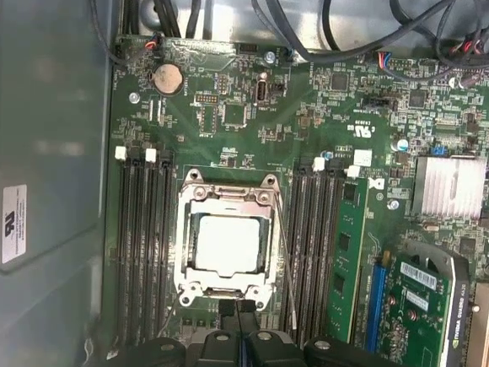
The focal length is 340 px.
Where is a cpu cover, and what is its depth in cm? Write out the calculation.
Position in the image: (227, 197)
Endpoints: (176, 236), (285, 244)
Span in the image = sqrt((285 - 176)^2 + (244 - 236)^2) = 109 px
Physical span ≈ 8.1 cm
Depth = focal length * physical span / span in the image = 340 * 8.1 / 109 = 25.3 cm
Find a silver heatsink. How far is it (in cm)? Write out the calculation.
Position in the image: (447, 187)
Endpoints: (447, 217), (451, 159)
Span in the image = sqrt((451 - 447)^2 + (217 - 159)^2) = 58 px
Physical span ≈ 4.2 cm
Depth = focal length * physical span / span in the image = 340 * 4.2 / 58 = 24.6 cm
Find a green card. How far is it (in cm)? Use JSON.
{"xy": [421, 300], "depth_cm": 19.9}
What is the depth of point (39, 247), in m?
0.157
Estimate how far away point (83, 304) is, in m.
0.227
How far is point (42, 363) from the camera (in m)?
0.172
